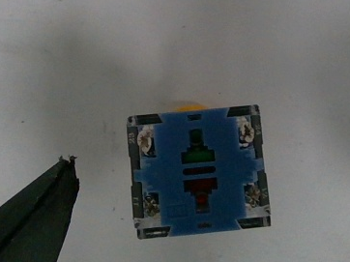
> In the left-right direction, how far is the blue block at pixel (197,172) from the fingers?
left: 0.008 meters
